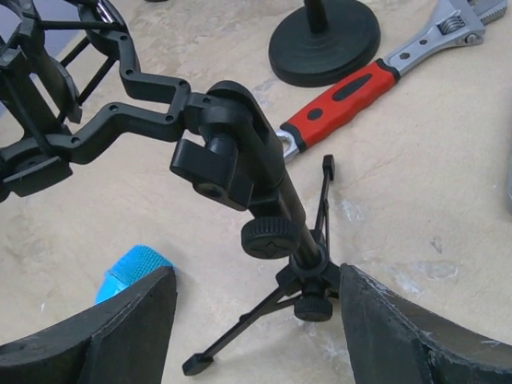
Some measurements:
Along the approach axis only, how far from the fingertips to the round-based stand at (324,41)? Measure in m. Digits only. 0.302
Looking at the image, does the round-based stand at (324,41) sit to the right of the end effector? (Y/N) Y.
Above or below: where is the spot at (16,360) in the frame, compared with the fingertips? Below.
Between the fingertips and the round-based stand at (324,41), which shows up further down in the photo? The fingertips.
